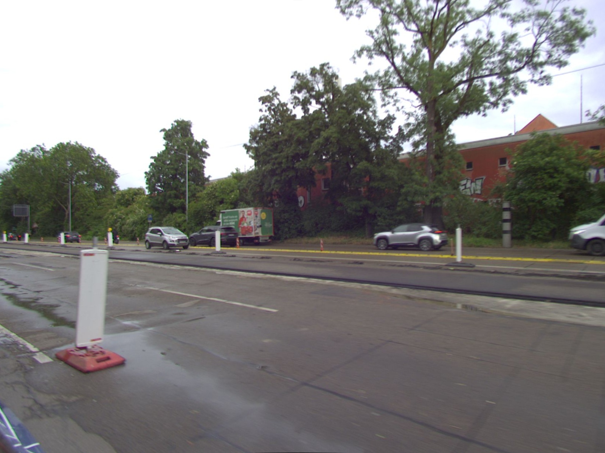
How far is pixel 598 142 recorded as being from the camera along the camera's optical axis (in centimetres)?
2424

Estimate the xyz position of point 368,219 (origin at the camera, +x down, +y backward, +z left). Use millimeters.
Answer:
(-459, -27360, -4785)

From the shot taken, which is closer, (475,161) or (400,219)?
(400,219)

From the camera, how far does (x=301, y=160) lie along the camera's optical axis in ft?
108

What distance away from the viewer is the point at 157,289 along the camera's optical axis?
32.8 feet

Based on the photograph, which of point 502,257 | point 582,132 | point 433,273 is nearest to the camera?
point 433,273

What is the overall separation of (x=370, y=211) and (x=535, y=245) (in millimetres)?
10096

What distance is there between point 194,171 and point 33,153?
48.5 metres

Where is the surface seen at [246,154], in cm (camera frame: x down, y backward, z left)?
(-694, -3759, 558)

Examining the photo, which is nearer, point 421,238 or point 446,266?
point 446,266

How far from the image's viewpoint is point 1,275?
50.2 feet

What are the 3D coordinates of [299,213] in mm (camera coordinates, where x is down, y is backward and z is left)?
(-1093, -31697, 248)

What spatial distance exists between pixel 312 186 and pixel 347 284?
69.1 feet

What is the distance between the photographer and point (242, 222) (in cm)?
3020

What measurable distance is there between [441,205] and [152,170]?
3661 cm

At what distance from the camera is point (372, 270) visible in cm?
1228

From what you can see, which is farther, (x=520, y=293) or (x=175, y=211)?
(x=175, y=211)

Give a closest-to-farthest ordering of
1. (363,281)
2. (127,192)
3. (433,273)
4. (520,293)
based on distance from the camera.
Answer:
(520,293), (363,281), (433,273), (127,192)

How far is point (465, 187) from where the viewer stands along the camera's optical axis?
30317mm

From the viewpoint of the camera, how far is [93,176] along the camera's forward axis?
73.7m

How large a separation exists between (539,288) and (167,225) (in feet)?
133

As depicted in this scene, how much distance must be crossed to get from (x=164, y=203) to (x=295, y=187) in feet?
73.3

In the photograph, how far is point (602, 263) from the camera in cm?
1279
